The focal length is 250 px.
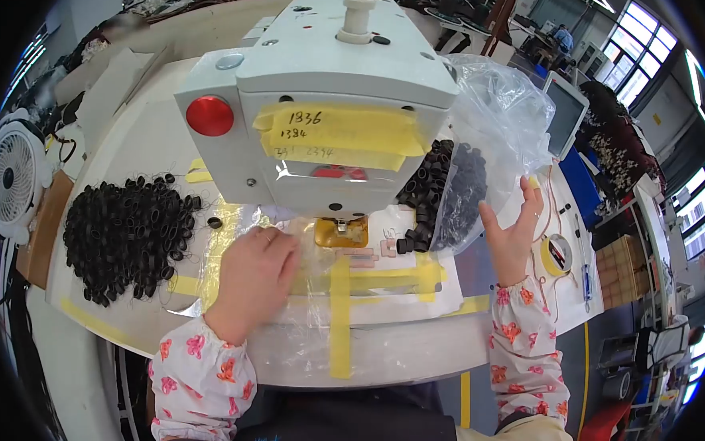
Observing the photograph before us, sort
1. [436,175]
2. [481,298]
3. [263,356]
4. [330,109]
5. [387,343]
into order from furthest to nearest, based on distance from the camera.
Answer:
[436,175] > [481,298] > [387,343] > [263,356] > [330,109]

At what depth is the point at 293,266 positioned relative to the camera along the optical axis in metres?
0.257

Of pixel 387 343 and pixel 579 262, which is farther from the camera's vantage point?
pixel 579 262

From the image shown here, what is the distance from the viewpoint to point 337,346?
26.8 centimetres

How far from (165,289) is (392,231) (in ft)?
1.125

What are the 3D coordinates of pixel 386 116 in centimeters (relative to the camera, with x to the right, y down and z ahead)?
(1.7, -5.2, 11.5)

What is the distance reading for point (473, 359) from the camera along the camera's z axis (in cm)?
27.9

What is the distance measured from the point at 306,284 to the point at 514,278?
26.2 cm

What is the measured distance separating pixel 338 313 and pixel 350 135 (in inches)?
8.84

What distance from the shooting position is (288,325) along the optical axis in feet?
0.873

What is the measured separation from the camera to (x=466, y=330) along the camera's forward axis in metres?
0.297

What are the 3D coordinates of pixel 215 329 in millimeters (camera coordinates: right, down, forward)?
(-136, 106, 197)

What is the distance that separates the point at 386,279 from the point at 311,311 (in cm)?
10.7

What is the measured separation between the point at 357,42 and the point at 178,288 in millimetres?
346

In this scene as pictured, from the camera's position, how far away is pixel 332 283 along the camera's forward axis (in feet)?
0.988

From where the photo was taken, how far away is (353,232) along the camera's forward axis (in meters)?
0.341

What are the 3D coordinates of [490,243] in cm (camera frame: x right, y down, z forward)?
(16.9, 2.8, 26.5)

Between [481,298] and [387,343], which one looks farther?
[481,298]

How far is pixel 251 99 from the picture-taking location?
0.338 ft

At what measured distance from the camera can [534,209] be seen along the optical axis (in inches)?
9.73

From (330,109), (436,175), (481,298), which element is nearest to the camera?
(330,109)

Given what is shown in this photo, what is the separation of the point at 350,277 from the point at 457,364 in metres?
0.197
